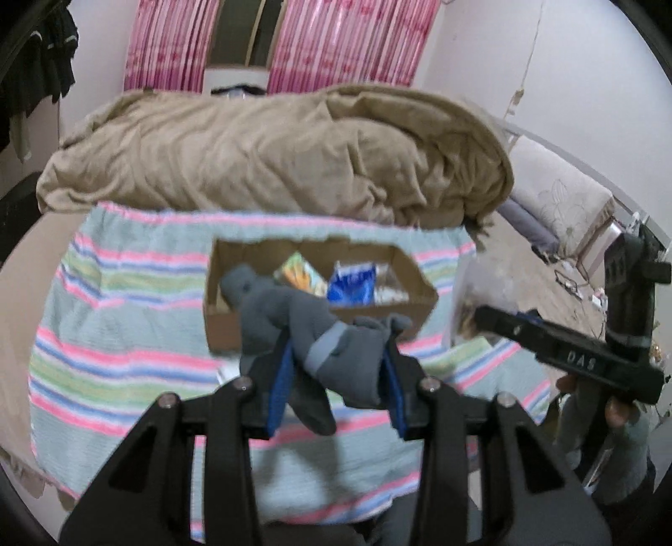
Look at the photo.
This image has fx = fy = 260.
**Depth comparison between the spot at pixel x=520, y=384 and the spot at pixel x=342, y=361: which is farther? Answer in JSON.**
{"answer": "spot at pixel x=520, y=384"}

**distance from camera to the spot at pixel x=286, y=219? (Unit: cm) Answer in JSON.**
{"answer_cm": 44.8}

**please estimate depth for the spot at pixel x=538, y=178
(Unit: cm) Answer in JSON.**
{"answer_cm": 99.0}

